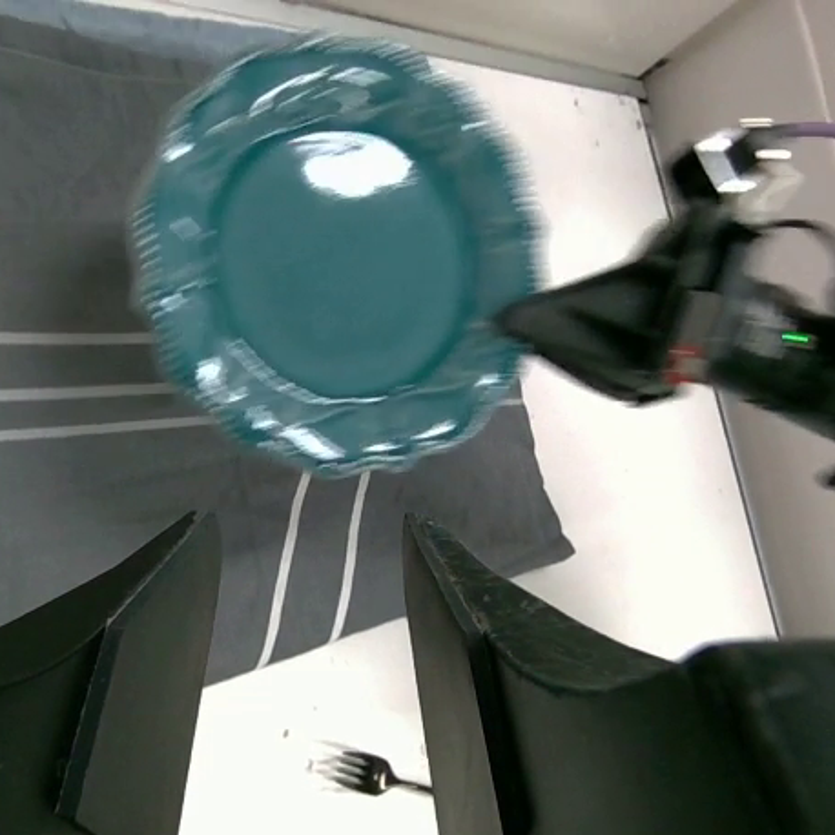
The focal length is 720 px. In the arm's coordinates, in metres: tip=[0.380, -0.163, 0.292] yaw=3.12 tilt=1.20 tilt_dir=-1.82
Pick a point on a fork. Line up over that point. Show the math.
Fork: at (363, 773)
Going straight down, the gripper lands at: (57, 588)
Error right in the image ~ 0.200 m
Error up in the image ~ -0.113 m
Image right, in the arm's axes = (cos(yaw), sin(yaw)) = (cos(3.12), sin(3.12)) = (-1.000, 0.022)
Image up, in the arm's axes = (-sin(yaw), cos(yaw)) = (-0.022, -1.000)
Move = error right * image right + error up * image up = 0.200 * (-1.000, 0.022) + (-0.113) * (-0.022, -1.000) = (-0.198, 0.117) m
Target = tip + move = (0.380, -0.163) + (-0.198, 0.117) = (0.182, -0.046) m
Length of the move = sqrt((-0.198)**2 + 0.117**2) = 0.230 m
Lined up already (within 0.02 m)? 0.230 >= 0.02, so no
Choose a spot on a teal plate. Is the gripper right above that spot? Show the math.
Teal plate: at (336, 228)
Going straight down, the gripper lands at: (57, 588)
Error right in the image ~ 0.090 m
Error up in the image ~ 0.169 m
Image right, in the arm's axes = (cos(yaw), sin(yaw)) = (cos(3.12), sin(3.12)) = (-1.000, 0.022)
Image up, in the arm's axes = (-sin(yaw), cos(yaw)) = (-0.022, -1.000)
Move = error right * image right + error up * image up = 0.090 * (-1.000, 0.022) + 0.169 * (-0.022, -1.000) = (-0.094, -0.167) m
Target = tip + move = (0.380, -0.163) + (-0.094, -0.167) = (0.286, -0.330) m
Length of the move = sqrt((-0.094)**2 + (-0.167)**2) = 0.192 m
Lined up (within 0.02 m)? 0.192 >= 0.02, so no
